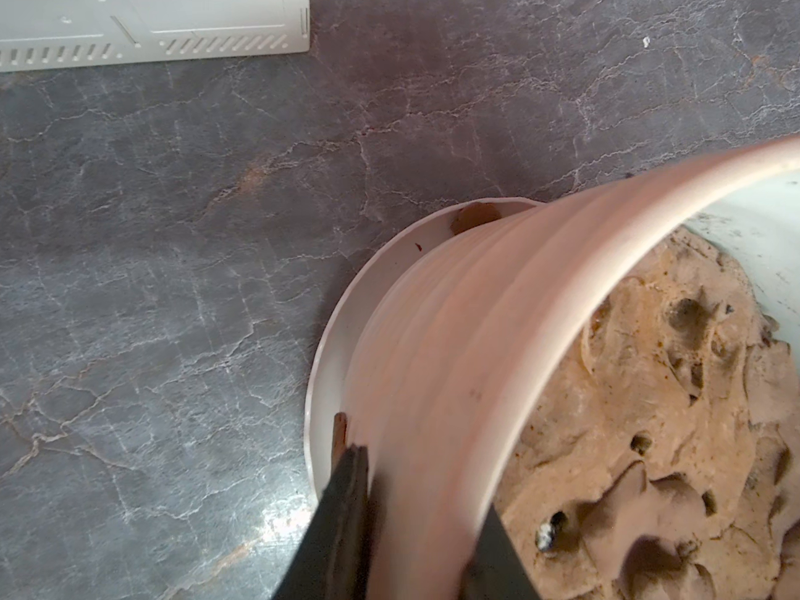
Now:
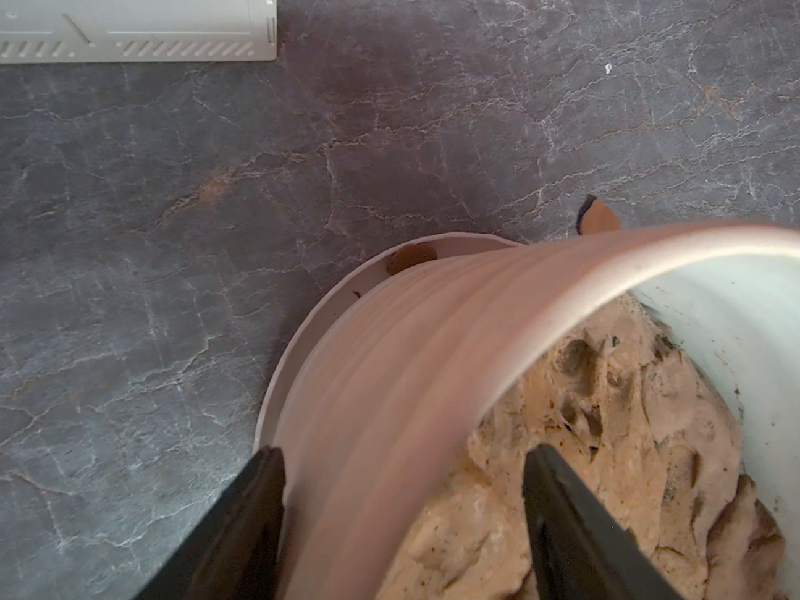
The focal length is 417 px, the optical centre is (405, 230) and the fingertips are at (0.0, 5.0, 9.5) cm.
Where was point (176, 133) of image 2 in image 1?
[217, 126]
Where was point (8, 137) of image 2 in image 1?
[66, 137]
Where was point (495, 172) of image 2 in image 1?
[529, 154]
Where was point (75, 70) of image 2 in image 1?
[123, 70]
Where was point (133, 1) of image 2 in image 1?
[174, 0]
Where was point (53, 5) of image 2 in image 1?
[103, 8]
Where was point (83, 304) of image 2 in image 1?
[138, 292]
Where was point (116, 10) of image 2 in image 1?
[159, 9]
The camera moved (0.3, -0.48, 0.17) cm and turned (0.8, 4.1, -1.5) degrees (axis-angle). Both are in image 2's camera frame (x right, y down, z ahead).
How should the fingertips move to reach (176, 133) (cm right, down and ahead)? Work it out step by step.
In image 1: (217, 126)
Lens distortion: small, but non-square pixels can throw off triangulation
Depth ≈ 21.4 cm
Right of the camera ≈ -11.8 cm
Down from the camera ≈ -4.7 cm
From the fingertips = (right, down, depth) - fingertips = (-11.8, -4.7, 21.4) - (0.0, 5.0, 9.5) = (-11.8, -9.7, 11.9) cm
Between the fingers? no
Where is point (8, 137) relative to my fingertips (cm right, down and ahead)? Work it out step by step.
In image 1: (66, 137)
Lens distortion: small
Corrected for the turn = (66, 137) rotated by (-0.8, -4.1, 1.5) degrees = (17, 128)
Disparity in x = 17 - 8 = 9 px, too small to triangulate
Depth ≈ 19.3 cm
Right of the camera ≈ -18.4 cm
Down from the camera ≈ -4.1 cm
From the fingertips = (right, down, depth) - fingertips = (-18.4, -4.1, 19.3) - (0.0, 5.0, 9.5) = (-18.4, -9.1, 9.8) cm
Between the fingers? no
